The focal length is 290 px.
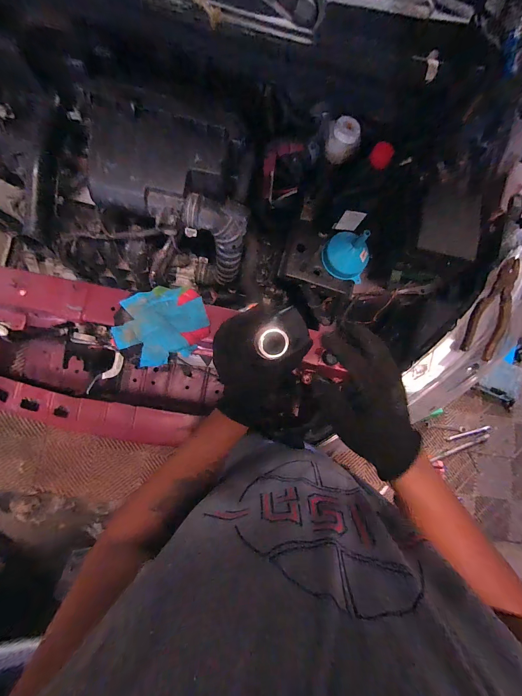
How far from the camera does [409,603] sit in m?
0.216

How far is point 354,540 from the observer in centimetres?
27.3

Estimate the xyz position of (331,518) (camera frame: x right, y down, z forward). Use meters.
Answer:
(0.072, 0.173, 0.294)

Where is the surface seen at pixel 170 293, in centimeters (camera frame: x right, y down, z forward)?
(-17.1, -10.2, 54.4)

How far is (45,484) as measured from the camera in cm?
123.5

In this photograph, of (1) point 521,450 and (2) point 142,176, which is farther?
(1) point 521,450

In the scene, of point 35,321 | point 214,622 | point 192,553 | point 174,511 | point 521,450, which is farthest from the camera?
point 521,450

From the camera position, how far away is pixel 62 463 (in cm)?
125.5

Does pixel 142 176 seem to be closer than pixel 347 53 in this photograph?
Yes

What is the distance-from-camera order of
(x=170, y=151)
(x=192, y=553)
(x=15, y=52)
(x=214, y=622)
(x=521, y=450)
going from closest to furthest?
1. (x=214, y=622)
2. (x=192, y=553)
3. (x=170, y=151)
4. (x=15, y=52)
5. (x=521, y=450)

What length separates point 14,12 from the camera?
62.5cm

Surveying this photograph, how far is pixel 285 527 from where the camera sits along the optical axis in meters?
0.266

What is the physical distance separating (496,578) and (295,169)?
2.740ft

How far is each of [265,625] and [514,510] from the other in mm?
2127

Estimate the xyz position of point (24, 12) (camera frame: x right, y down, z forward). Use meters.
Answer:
(-0.513, -0.730, 0.628)

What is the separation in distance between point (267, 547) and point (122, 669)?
11.6 cm

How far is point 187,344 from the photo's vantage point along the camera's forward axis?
0.551 meters

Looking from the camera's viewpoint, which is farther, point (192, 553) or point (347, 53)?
point (347, 53)

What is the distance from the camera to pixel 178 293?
1.795ft

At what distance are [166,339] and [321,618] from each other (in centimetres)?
45.5

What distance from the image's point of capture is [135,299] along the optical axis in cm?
53.5

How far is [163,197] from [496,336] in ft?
2.230

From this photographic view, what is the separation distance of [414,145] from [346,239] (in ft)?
0.726
